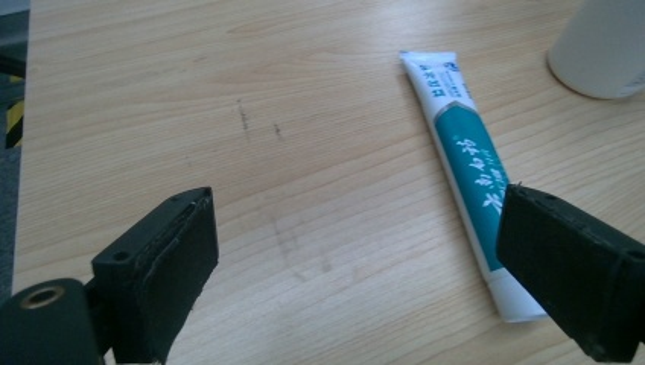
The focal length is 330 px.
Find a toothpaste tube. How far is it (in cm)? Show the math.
Position in the image: (464, 155)
Opposite edges: (453, 192), (506, 172)
Span in the image = √((506 − 453)² + (192 − 172)²) = 57 px
Actual span ≈ 3.3 cm
Depth = focal length × actual span ÷ span in the image = 330 × 3.3 ÷ 57 = 19.1 cm
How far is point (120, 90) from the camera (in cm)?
25.4
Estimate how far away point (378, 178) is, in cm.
21.6
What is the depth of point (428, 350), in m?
0.168
